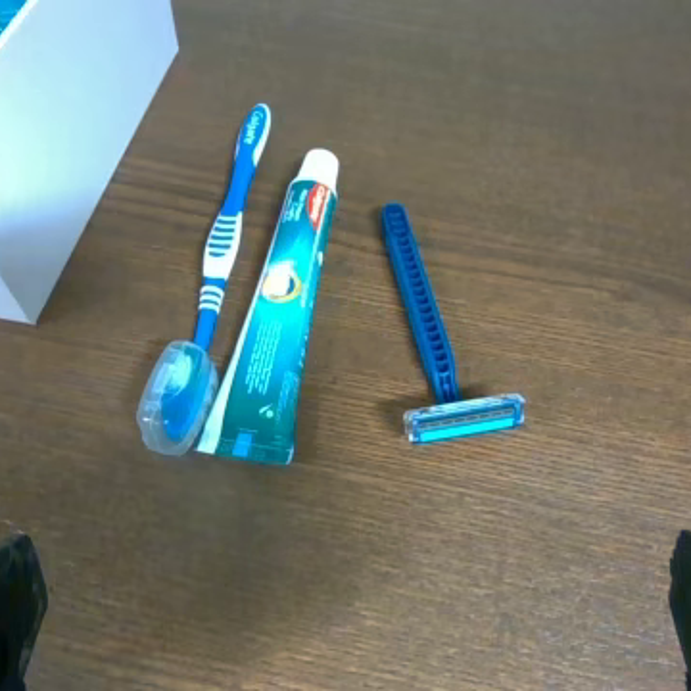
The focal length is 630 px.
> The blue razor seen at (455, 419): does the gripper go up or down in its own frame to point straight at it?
down
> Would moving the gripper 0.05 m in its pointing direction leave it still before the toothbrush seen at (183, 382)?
yes
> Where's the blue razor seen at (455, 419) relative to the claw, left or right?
right
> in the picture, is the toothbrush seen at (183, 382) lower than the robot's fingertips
no
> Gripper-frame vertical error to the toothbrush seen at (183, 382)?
down 0.031 m
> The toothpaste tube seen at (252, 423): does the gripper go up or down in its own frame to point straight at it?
down
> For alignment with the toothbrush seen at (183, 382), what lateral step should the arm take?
left 0.055 m
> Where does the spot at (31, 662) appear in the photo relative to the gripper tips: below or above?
below
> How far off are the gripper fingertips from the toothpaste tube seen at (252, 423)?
about 0.129 m
